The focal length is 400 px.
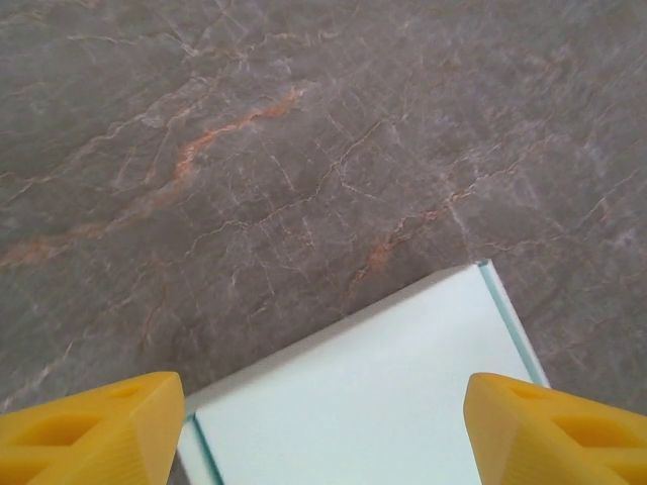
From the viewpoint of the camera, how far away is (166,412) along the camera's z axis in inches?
3.36

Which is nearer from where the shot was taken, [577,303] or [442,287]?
[442,287]

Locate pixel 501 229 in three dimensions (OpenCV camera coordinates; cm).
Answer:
(11.9, -0.9, 25.7)

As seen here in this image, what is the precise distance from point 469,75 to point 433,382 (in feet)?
0.717

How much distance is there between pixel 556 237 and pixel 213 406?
0.247m

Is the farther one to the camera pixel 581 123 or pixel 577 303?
pixel 581 123

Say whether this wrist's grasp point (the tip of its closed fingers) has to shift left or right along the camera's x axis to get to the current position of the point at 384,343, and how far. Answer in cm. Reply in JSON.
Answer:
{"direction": "right", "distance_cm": 2.6}

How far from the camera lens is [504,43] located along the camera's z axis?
0.986ft

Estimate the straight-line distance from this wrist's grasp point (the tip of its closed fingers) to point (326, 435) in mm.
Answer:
69

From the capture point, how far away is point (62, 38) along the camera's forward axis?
0.194 m

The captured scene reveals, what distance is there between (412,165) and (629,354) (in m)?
0.198

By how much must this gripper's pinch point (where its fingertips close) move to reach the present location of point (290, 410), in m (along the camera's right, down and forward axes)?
(-0.012, 0.028, 0.055)

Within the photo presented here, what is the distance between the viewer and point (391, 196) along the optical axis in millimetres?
235

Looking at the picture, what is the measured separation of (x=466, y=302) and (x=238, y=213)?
0.390 ft

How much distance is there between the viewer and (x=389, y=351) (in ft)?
0.544

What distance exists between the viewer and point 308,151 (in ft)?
0.734

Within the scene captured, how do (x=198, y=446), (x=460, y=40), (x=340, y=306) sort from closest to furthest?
(x=198, y=446)
(x=340, y=306)
(x=460, y=40)

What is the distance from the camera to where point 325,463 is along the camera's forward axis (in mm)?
148

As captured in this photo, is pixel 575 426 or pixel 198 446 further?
pixel 198 446

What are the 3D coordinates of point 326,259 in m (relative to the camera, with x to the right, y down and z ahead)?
(0.004, 0.008, 0.212)

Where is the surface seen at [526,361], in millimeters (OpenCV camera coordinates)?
(98, 56, 186)

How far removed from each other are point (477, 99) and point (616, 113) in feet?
0.470

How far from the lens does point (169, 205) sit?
19.2 centimetres

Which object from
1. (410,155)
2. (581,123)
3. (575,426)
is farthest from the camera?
(581,123)

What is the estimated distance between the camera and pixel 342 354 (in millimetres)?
159

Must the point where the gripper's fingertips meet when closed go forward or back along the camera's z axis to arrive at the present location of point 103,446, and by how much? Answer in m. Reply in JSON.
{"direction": "back", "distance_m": 0.032}

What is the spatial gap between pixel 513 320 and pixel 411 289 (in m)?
0.049
